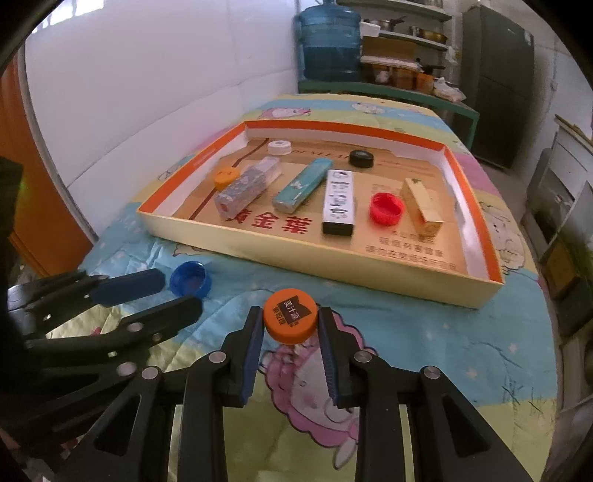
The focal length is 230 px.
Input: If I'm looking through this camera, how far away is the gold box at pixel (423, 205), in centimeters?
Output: 16.8 centimeters
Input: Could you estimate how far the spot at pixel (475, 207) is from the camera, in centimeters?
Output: 15.3 centimeters
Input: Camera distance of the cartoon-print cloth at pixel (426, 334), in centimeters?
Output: 11.9 centimeters
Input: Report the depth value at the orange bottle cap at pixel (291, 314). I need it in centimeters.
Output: 11.6 centimeters
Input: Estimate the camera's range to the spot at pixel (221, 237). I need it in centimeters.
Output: 15.3 centimeters
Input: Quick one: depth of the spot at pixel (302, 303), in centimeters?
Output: 12.0 centimeters
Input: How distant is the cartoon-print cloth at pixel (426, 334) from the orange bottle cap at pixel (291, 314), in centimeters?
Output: 8.6 centimeters
